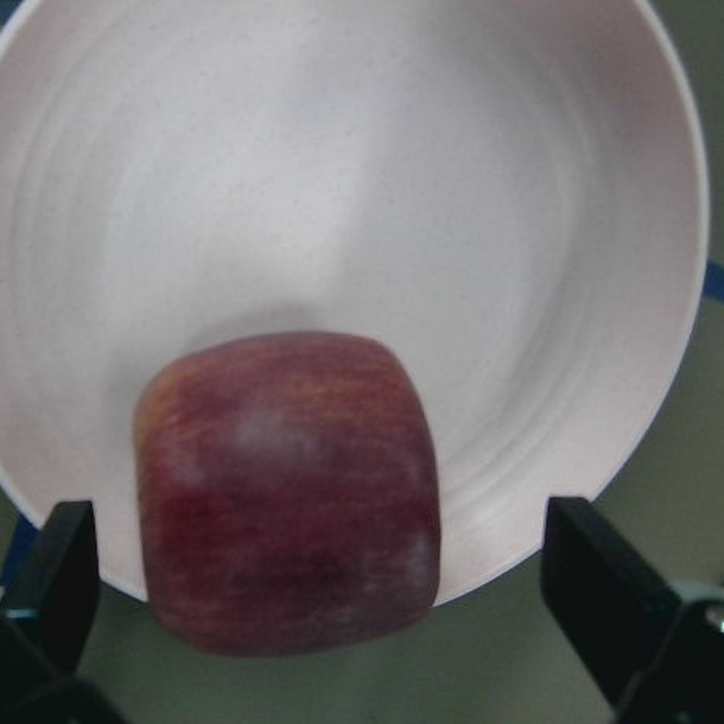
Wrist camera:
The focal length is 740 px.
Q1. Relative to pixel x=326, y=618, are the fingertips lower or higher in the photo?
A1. In the photo, the fingertips appear higher than pixel x=326, y=618.

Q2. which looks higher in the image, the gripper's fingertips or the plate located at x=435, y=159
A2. The plate located at x=435, y=159 is higher in the image.

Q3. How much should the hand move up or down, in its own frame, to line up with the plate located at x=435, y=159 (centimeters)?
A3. Move the gripper 7.7 centimeters up.

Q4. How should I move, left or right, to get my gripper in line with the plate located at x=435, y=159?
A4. Right, judging by the image.

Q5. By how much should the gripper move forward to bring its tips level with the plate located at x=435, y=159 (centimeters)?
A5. Estimated 6.1 centimeters.

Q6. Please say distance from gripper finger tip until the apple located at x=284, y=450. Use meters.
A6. Distance is 0.020 meters.

